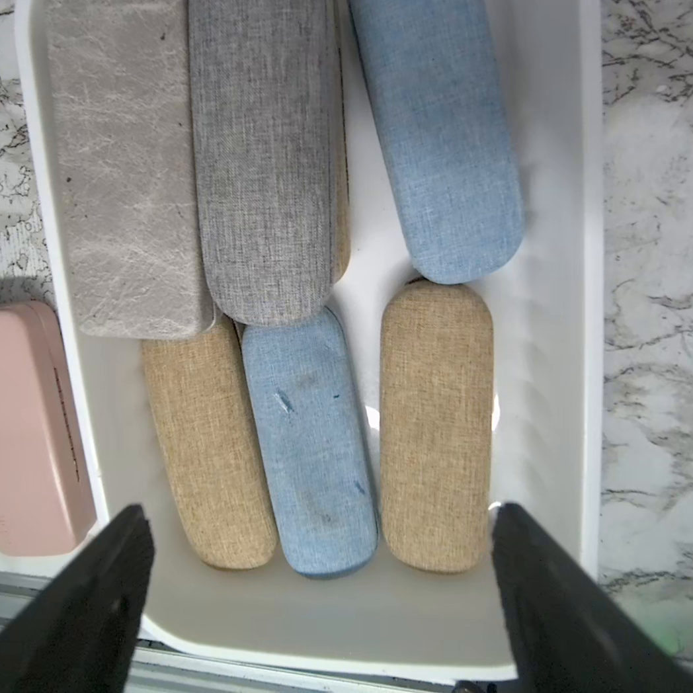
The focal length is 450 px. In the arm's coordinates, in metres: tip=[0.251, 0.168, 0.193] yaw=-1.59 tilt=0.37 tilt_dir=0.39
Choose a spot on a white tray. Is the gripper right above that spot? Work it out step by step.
White tray: pixel (393, 619)
Going straight down, the gripper lands at: (373, 338)
Offset right in the picture ≈ 0.016 m
Offset up in the picture ≈ -0.139 m
Picture right, in the arm's axes = (cos(yaw), sin(yaw)) = (cos(-1.59), sin(-1.59)) = (-0.019, -1.000)
Picture up, in the arm's axes = (-sin(yaw), cos(yaw)) = (1.000, -0.019)
Move = offset right × picture right + offset up × picture up = 0.016 × (-0.019, -1.000) + (-0.139) × (1.000, -0.019) = (-0.139, -0.013) m
Target = tip + move = (0.251, 0.168) + (-0.139, -0.013) = (0.112, 0.155) m
Distance to move = √((-0.139)² + (-0.013)²) = 0.140 m
Lined up (within 0.02 m)? 0.140 ≥ 0.02, so no
